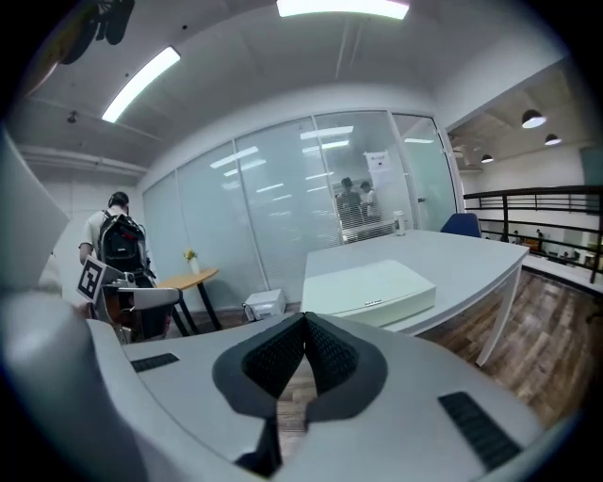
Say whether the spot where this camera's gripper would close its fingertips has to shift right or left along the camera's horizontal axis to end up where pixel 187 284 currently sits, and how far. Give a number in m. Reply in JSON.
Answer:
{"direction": "left", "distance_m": 1.060}

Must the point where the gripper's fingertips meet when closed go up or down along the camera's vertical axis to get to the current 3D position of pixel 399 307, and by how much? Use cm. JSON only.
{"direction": "down", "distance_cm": 8.9}

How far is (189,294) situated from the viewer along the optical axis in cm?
187.5

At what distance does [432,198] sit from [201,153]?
335.5 centimetres

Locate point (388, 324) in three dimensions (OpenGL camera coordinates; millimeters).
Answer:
(189, -183, -267)

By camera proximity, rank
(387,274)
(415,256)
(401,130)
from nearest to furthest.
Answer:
(387,274), (415,256), (401,130)

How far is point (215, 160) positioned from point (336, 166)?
1600mm

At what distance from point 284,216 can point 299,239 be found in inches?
13.39

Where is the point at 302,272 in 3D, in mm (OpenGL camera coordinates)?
(-18, -385, -1811)

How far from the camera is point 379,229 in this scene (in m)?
1.68

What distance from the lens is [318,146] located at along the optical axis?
1.53 m

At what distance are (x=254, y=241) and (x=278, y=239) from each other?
0.31 m

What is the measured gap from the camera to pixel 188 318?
4.695 feet

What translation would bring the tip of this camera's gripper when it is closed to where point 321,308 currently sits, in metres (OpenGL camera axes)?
(0.048, -0.103, -0.213)

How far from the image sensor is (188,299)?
1.89 meters

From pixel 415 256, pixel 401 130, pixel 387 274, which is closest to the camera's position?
pixel 387 274

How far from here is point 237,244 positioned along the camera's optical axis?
1760 mm

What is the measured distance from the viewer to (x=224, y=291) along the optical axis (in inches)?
73.96

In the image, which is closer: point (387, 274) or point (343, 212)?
point (387, 274)

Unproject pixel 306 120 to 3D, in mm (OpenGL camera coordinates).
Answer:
(30, 1549, -1471)

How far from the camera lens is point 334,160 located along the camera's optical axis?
1557 mm

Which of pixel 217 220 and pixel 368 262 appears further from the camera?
pixel 217 220

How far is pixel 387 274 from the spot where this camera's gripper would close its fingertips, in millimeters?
383

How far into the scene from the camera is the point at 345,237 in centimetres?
171.2

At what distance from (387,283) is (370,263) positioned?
1.103ft

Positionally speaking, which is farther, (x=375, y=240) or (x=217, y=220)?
(x=217, y=220)

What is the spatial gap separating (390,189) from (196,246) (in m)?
2.76
